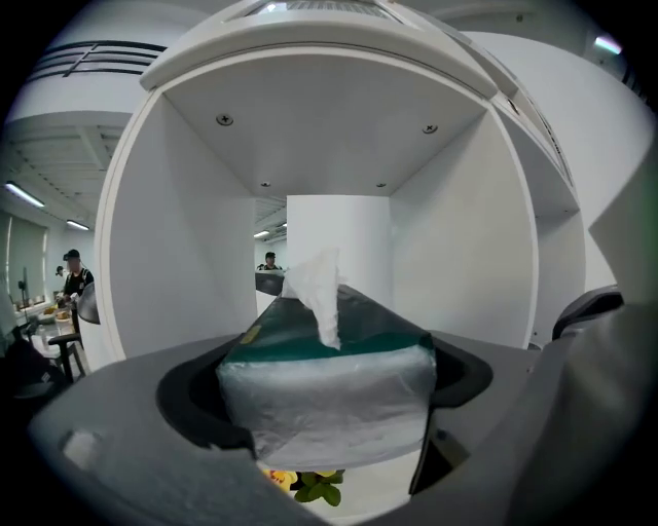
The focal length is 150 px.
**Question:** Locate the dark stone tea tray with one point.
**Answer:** There isn't a dark stone tea tray in this view.

